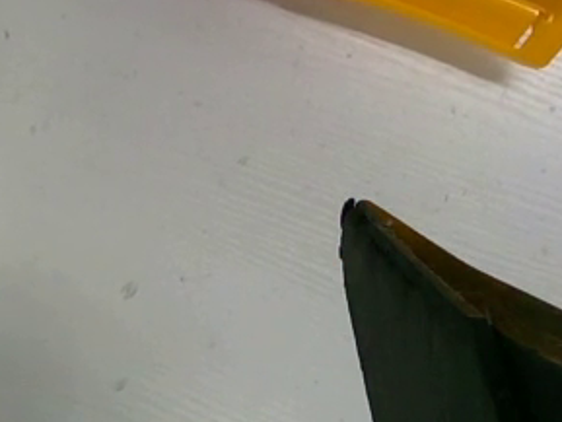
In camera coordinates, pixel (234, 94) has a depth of 14.4 in.
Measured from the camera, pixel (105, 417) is 14.8 in away.
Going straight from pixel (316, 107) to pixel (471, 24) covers 3.1 in.
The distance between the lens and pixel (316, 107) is 14.5 in.
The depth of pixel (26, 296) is 14.6 in.
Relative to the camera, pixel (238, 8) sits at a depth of 14.3 in.
